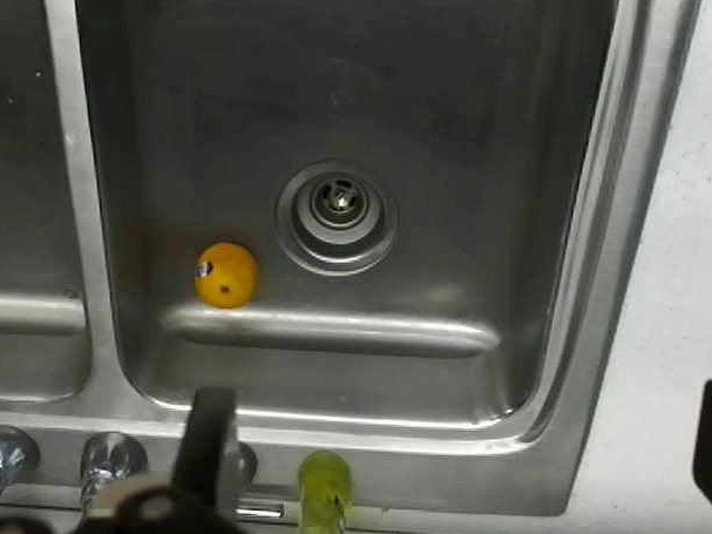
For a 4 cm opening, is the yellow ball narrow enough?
No
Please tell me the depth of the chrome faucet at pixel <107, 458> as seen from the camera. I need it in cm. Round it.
Somewhere near 77 cm.
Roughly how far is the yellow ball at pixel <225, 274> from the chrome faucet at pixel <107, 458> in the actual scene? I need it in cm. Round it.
Just about 20 cm.
